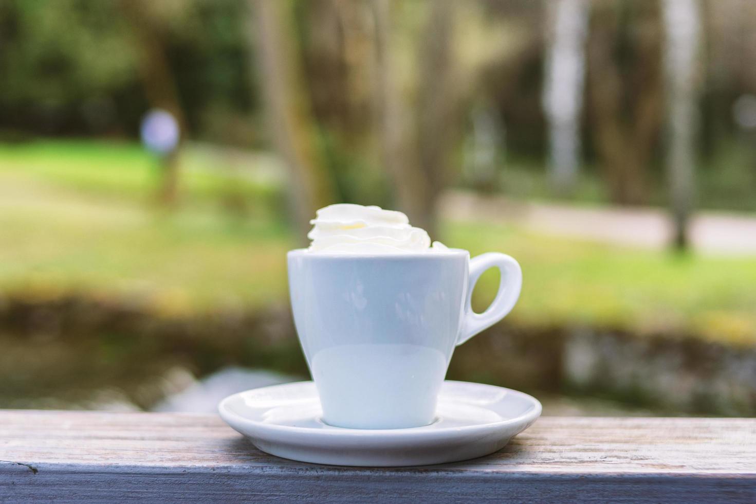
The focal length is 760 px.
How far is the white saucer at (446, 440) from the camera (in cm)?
47.8
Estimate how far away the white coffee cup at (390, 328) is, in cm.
54.4
